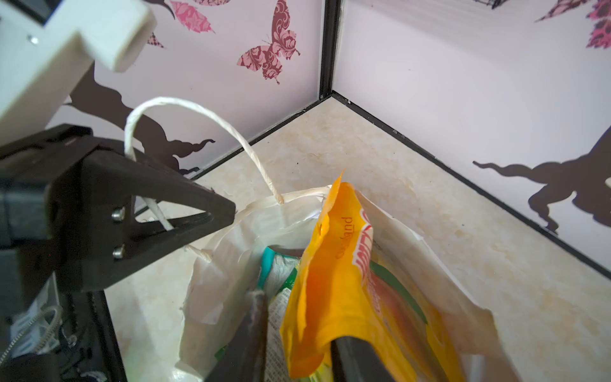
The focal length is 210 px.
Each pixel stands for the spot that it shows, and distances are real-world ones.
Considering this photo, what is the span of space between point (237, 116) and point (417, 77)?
45.4 cm

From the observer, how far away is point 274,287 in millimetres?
216

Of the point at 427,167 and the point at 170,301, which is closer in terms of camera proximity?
the point at 170,301

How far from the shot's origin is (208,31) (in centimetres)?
41.9

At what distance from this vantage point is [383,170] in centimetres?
52.1

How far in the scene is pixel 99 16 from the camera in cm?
8.5

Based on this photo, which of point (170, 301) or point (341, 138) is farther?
point (341, 138)

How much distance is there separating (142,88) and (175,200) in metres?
0.398

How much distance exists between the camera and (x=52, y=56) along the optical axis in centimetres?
8.1

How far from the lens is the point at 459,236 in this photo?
0.427m

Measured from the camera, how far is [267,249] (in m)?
0.218

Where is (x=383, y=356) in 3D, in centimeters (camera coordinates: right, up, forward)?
(2.6, -4.8, 6.3)

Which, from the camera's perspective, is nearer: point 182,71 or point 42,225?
point 42,225

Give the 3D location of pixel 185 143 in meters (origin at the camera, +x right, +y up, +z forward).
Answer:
(-0.276, 0.088, 0.532)

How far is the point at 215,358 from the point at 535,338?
1.563 feet

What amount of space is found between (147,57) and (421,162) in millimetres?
617

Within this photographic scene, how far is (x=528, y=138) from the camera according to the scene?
410 mm
